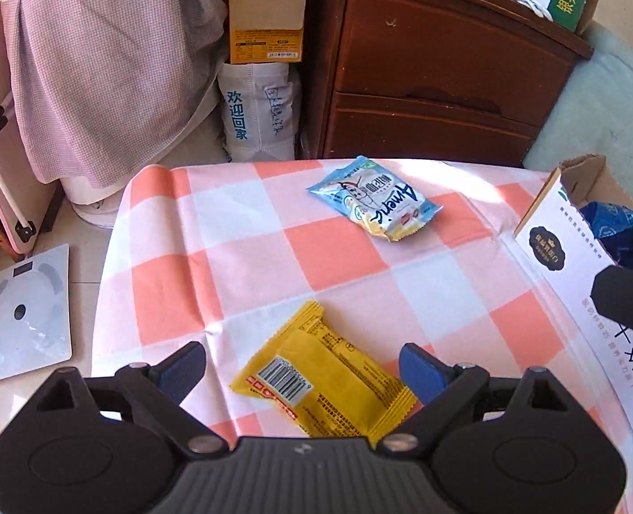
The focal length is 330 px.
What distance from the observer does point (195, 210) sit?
0.234 m

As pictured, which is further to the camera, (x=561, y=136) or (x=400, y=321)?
(x=561, y=136)

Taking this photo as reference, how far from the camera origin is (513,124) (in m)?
0.520

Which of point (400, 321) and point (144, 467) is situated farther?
point (400, 321)

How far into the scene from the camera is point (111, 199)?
0.546 m

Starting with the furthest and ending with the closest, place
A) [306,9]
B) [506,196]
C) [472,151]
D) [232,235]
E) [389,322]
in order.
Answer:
1. [472,151]
2. [306,9]
3. [506,196]
4. [232,235]
5. [389,322]

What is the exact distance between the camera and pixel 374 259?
225mm

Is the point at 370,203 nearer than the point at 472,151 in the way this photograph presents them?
Yes

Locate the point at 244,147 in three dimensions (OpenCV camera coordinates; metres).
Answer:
(-0.151, -0.232, 0.663)

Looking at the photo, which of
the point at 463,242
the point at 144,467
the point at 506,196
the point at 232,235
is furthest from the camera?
the point at 506,196

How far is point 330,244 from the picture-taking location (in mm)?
229

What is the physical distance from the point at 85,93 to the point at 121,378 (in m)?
0.484

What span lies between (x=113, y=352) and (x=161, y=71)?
425mm

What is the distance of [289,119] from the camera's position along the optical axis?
0.629 metres

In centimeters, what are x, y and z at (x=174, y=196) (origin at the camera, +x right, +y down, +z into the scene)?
(-11.0, -4.8, 24.0)

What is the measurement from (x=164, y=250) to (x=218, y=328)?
0.069m

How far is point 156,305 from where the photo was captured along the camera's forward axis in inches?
7.30

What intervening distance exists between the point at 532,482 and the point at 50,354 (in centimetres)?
63.9

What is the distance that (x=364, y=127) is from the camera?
51.3 cm

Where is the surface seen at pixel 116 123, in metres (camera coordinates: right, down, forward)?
(-0.311, -0.214, 0.423)

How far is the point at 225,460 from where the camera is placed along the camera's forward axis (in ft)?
0.167

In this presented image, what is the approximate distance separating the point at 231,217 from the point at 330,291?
9.0 centimetres

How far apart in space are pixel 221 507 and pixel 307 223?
20.8 cm
